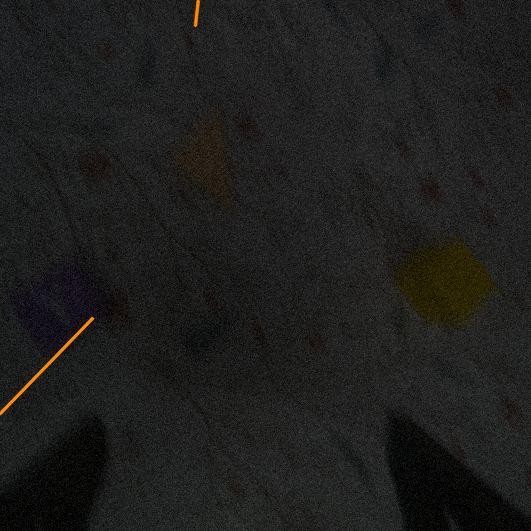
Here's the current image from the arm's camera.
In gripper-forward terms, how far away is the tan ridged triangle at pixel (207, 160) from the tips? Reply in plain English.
About 107 millimetres along the axis.
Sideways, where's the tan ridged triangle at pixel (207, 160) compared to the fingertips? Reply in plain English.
22 millimetres to the left, more or less.
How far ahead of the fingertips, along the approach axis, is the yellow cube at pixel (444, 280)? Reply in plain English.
Approx. 73 millimetres.
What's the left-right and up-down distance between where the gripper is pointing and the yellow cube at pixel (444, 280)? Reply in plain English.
103 millimetres to the right and 10 millimetres up, then it's aligned.
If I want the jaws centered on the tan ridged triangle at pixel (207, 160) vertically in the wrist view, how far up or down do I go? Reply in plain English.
I'd say 61 millimetres up.
